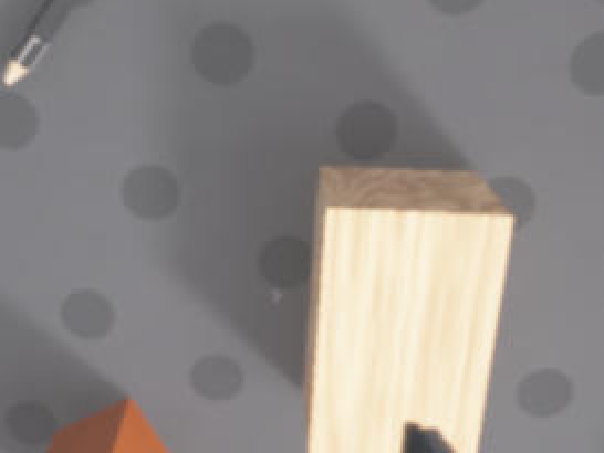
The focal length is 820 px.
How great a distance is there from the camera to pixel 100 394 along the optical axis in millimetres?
272

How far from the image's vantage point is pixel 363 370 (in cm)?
22.6

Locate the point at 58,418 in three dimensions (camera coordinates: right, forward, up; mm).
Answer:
(-83, 274, -66)

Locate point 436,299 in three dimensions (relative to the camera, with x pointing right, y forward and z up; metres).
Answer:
(0.035, 0.220, -0.019)

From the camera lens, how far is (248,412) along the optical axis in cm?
27.6

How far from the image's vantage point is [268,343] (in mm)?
267

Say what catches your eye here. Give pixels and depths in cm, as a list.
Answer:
- block (399, 310): 22.1 cm

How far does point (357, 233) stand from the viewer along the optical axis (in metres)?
0.213

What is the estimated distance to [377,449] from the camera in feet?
0.773

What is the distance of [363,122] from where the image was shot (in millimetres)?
243

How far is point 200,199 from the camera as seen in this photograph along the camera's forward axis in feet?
0.817
